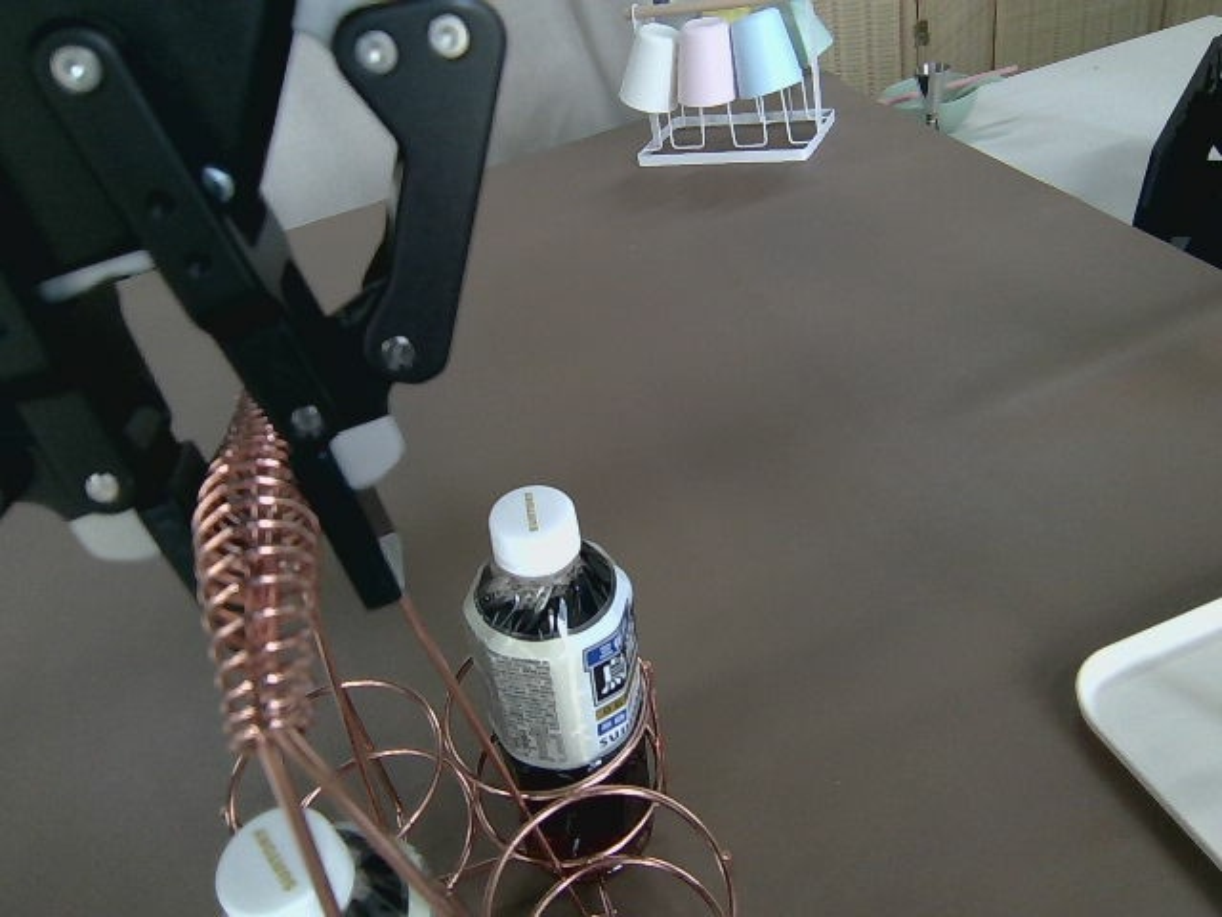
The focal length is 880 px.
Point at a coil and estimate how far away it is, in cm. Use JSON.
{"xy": [252, 524], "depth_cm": 18.7}
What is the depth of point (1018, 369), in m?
0.663
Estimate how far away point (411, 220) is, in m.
0.169
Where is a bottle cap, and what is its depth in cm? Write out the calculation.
Location: (531, 520)
Edges: (489, 531), (579, 531)
Size in pixels = 579 - 489 = 90 px
True size ≈ 3.1 cm
Depth = focal length × true size / size in pixels = 880 × 3.1 / 90 = 30.3 cm
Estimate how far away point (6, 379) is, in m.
0.168
